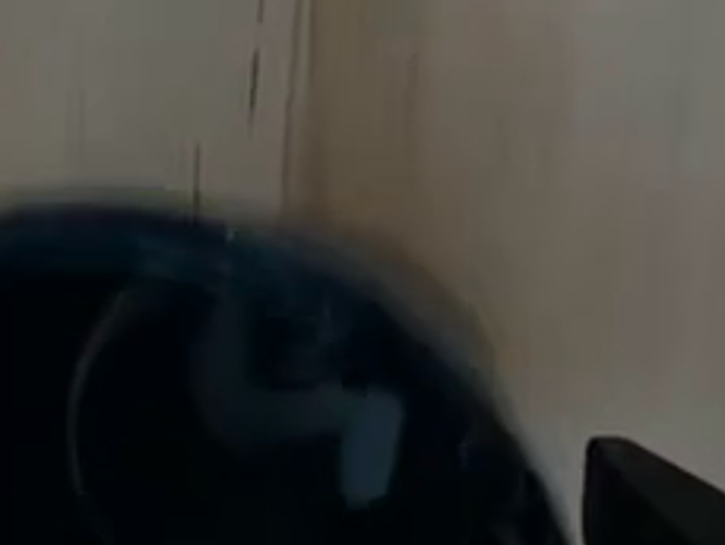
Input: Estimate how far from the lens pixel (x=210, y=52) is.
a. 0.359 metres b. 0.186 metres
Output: b.
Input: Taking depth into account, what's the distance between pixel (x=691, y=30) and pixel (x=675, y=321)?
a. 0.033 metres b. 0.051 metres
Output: b.
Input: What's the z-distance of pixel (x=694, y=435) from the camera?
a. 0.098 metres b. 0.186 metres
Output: b.
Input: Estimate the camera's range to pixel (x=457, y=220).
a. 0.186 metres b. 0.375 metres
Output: a.
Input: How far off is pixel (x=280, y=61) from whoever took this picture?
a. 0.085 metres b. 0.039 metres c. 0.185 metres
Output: c.
